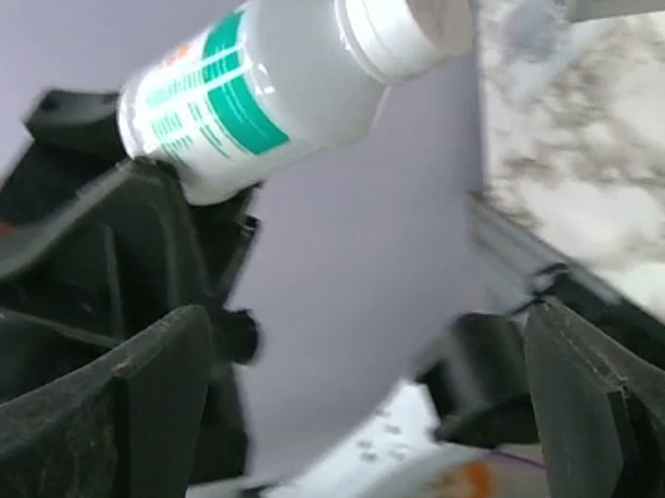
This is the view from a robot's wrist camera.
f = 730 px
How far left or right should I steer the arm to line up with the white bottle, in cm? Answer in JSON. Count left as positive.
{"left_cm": 1.9}
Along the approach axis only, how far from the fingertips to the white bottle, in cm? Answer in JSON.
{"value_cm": 5.3}
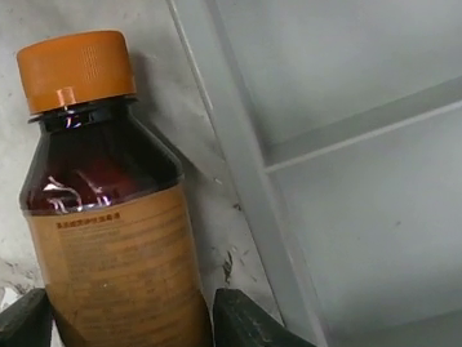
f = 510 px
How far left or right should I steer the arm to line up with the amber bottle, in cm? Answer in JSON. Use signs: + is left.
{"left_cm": 0.5}
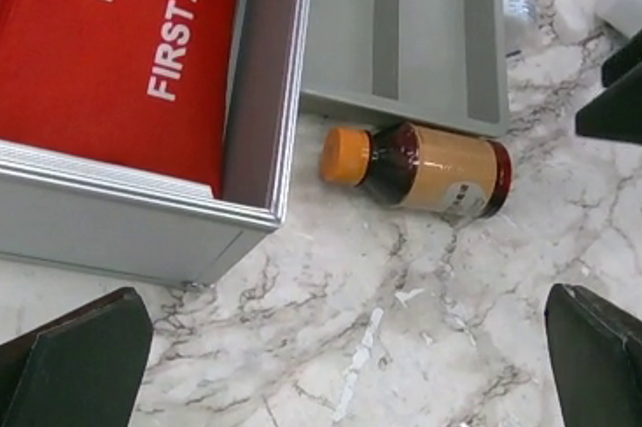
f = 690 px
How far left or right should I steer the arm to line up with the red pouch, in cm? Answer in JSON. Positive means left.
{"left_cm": 12.4}
